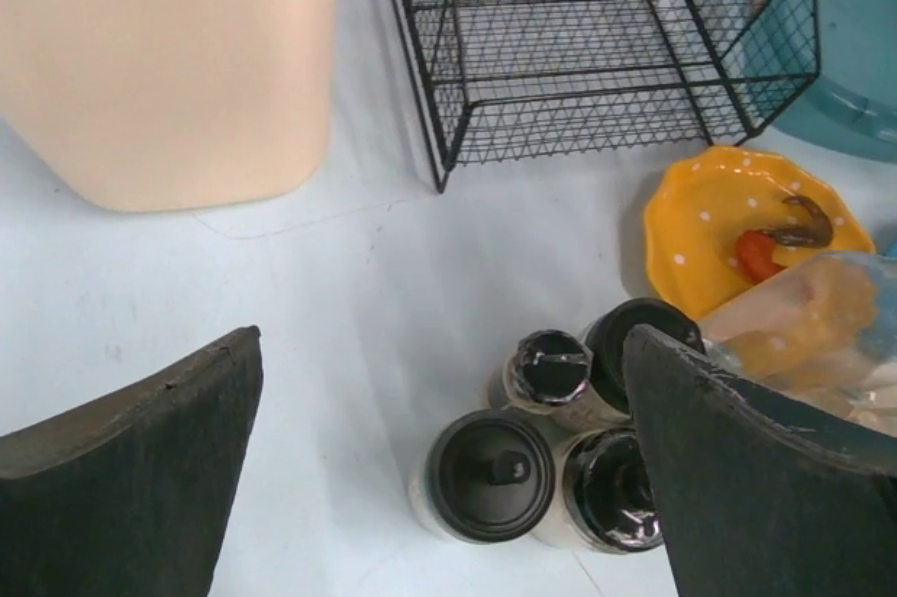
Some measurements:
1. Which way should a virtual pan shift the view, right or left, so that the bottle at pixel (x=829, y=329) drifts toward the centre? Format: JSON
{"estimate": "right"}
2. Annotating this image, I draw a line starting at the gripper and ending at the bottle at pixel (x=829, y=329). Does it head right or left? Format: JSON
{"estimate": "right"}
